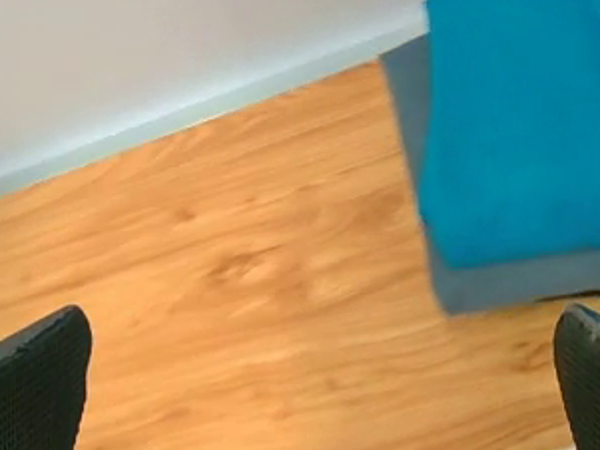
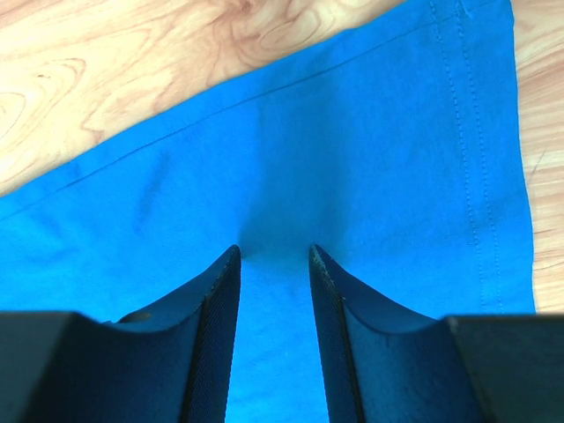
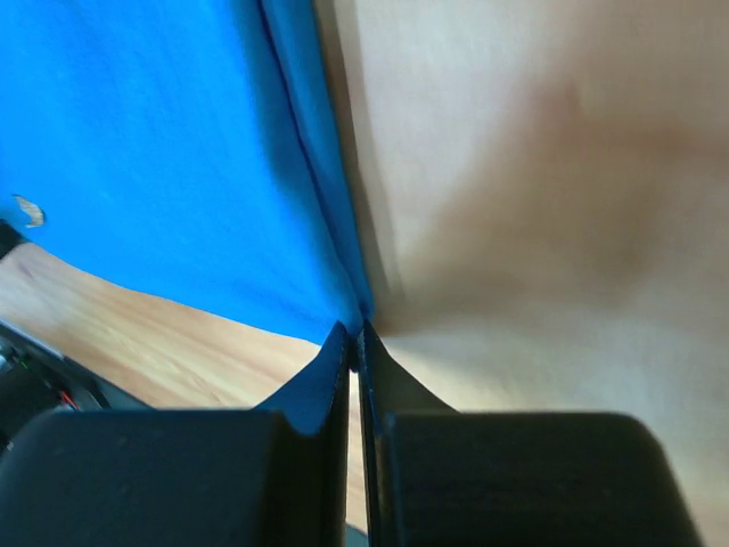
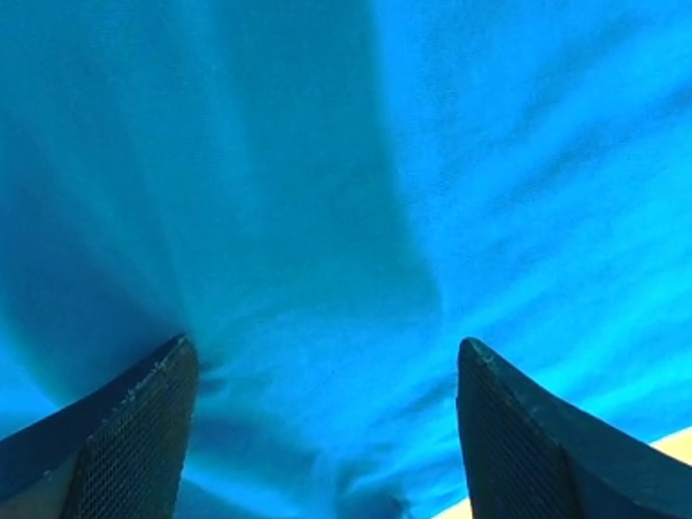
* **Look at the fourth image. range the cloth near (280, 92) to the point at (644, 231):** 86 millimetres
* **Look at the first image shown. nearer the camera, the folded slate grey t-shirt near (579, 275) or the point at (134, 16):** the folded slate grey t-shirt near (579, 275)
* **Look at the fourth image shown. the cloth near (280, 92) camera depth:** 116 millimetres
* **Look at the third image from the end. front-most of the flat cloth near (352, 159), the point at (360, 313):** the point at (360, 313)
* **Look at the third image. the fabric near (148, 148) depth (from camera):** 138 millimetres
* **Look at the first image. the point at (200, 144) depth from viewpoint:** 651 millimetres
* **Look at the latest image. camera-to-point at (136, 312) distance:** 139 millimetres
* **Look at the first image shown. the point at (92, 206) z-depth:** 662 millimetres
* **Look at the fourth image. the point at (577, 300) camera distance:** 163 millimetres
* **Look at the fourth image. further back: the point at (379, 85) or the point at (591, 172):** the point at (591, 172)
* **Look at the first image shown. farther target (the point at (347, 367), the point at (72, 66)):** the point at (72, 66)
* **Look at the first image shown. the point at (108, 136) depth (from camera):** 692 millimetres
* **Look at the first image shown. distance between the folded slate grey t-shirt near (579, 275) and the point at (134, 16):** 385 millimetres
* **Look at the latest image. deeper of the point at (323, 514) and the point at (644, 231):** the point at (323, 514)
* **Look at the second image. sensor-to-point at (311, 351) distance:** 171 millimetres
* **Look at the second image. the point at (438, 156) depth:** 130 millimetres
